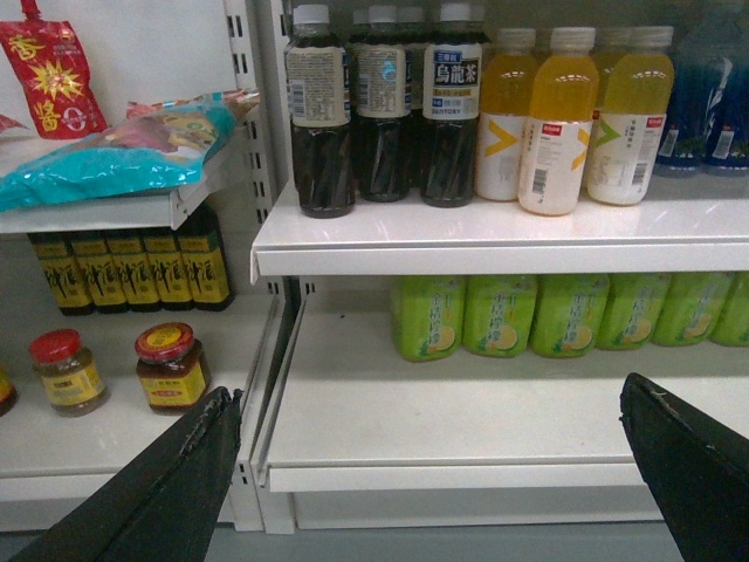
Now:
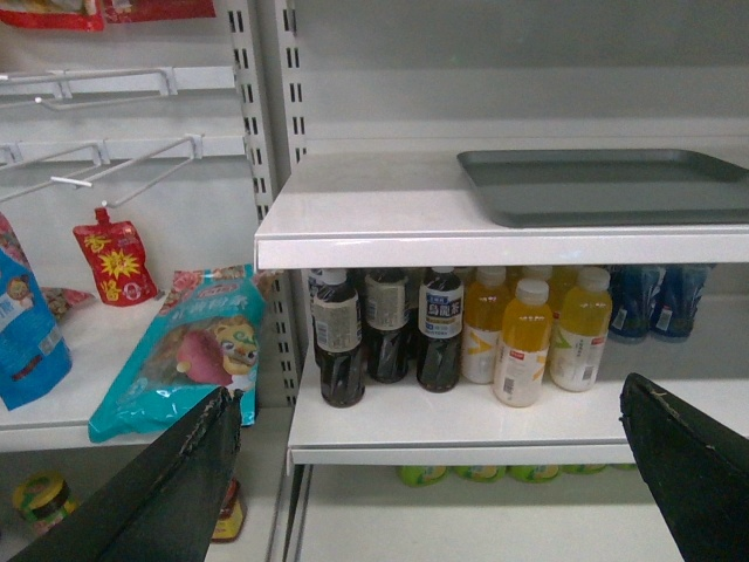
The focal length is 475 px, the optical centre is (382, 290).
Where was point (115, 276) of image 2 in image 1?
[51, 96]
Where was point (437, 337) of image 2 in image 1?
[446, 119]
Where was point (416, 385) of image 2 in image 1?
[419, 203]
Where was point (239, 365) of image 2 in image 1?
[189, 142]
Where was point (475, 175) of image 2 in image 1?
out of view
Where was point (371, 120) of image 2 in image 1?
out of view
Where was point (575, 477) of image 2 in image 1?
[610, 353]
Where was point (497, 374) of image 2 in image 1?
[524, 172]
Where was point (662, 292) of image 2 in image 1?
[724, 104]
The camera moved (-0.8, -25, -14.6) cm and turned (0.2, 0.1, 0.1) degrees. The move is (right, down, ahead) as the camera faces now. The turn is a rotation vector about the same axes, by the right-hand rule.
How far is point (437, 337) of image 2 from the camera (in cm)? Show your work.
In image 1: (446, 119)
Lens distortion: small
Corrected for the turn = (446, 119) rotated by (-0.2, -0.1, -0.1) degrees = (445, 121)
Parallax in y = 121 − 337 = -216 px
Pixels from centre = 121 − 290 = -169 px
Depth = (focal length × move down − pixels from centre × move ahead) ÷ parallax = (475 × (-25) − (-169) × (-14.6)) ÷ (-216) = (-11875 − 2467.4) ÷ (-216) = -14342.4 ÷ (-216) = 66.4 cm
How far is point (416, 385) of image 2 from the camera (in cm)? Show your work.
In image 1: (419, 203)
Lens distortion: small
Corrected for the turn = (419, 203) rotated by (-0.2, -0.1, -0.1) degrees = (418, 205)
Parallax in y = 205 − 385 = -180 px
Pixels from centre = 205 − 290 = -85 px
Depth = (focal length × move down − pixels from centre × move ahead) ÷ parallax = (475 × (-25) − (-85) × (-14.6)) ÷ (-180) = (-11875 − 1241) ÷ (-180) = -13116 ÷ (-180) = 72.9 cm
